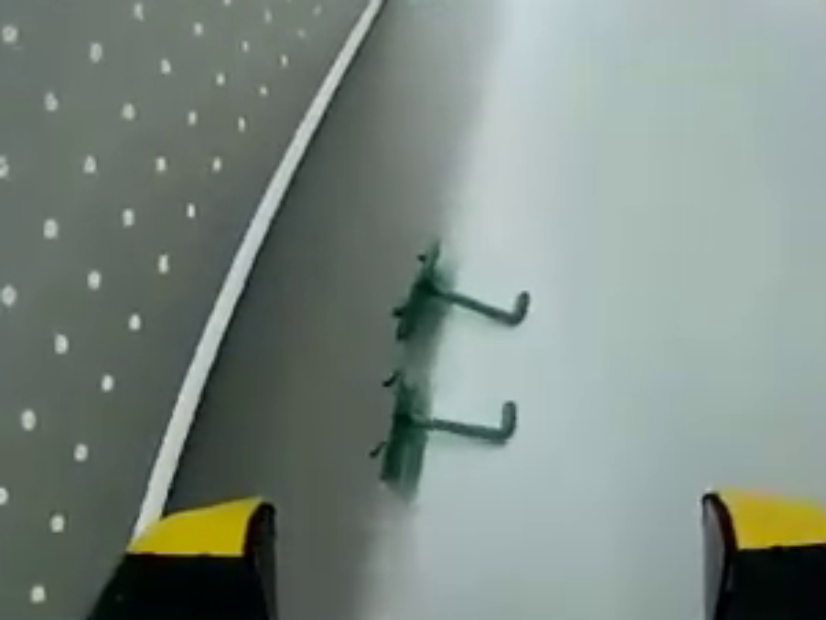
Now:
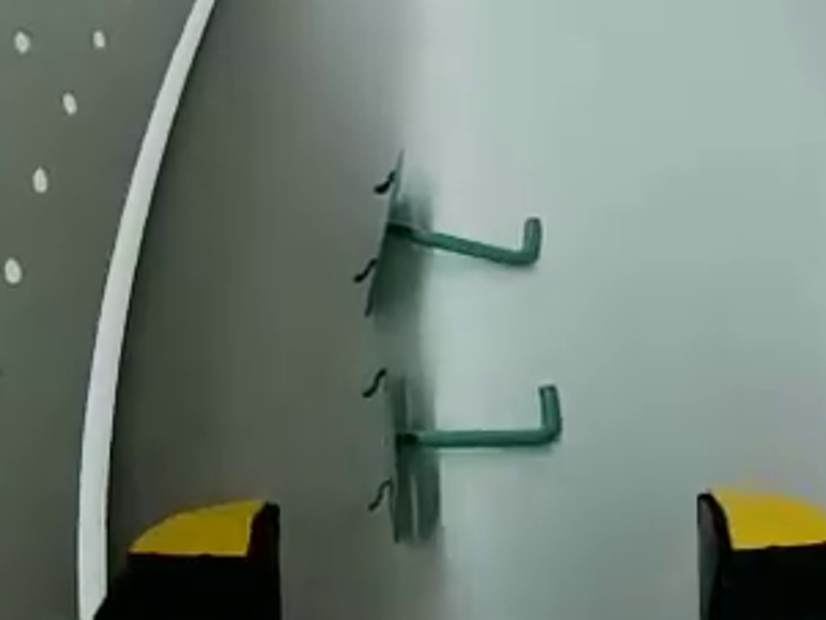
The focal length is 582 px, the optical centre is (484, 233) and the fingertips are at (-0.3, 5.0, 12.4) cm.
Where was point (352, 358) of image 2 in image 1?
[381, 364]
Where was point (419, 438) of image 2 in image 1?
[414, 420]
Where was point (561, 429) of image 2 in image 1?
[514, 431]
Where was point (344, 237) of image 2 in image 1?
[389, 286]
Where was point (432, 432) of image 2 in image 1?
[425, 418]
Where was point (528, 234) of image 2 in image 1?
[519, 302]
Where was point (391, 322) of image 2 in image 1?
[413, 348]
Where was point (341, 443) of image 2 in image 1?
[358, 416]
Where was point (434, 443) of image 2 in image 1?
[425, 425]
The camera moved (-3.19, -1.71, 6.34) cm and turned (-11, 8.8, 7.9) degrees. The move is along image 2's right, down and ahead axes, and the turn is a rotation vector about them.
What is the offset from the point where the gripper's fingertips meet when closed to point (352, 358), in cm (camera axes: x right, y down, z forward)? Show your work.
Same point in image 1: (381, 364)
Lens distortion: small
Without the rotation = (381, 364) rotated by (11, -8.8, -7.9) degrees = (301, 272)
Shift in y = 272 − 358 = -86 px
Pixels from centre = 272 − 233 = 39 px
Depth = (focal length × move down − pixels from centre × move ahead) / shift = (582 × (-1.71) − 39 × 6.34) / (-86) = (-995.22 − 247.26) / (-86) = -1242.48 / (-86) = 14.4 cm
Right of the camera ≈ -3.4 cm
Down from the camera ≈ 3.2 cm
From the fingertips = (right, down, depth) − fingertips = (-3.4, 3.2, 14.4) − (-0.3, 5.0, 12.4) = (-3.1, -1.8, 2.0) cm
Would closing now pinch that exact spot? no
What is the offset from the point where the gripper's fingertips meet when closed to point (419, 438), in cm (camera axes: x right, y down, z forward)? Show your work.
Same point in image 1: (414, 420)
Lens distortion: small
Without the rotation = (414, 420) rotated by (11, -8.8, -7.9) degrees = (345, 320)
Shift in y = 320 − 438 = -118 px
Pixels from centre = 320 − 233 = 87 px
Depth = (focal length × move down − pixels from centre × move ahead) / shift = (582 × (-1.71) − 87 × 6.34) / (-118) = (-995.22 − 551.58) / (-118) = -1546.8 / (-118) = 13.1 cm
Right of the camera ≈ -1.6 cm
Down from the camera ≈ 4.8 cm
From the fingertips = (right, down, depth) − fingertips = (-1.6, 4.8, 13.1) − (-0.3, 5.0, 12.4) = (-1.3, -0.2, 0.7) cm
Would closing now pinch that exact spot? maybe
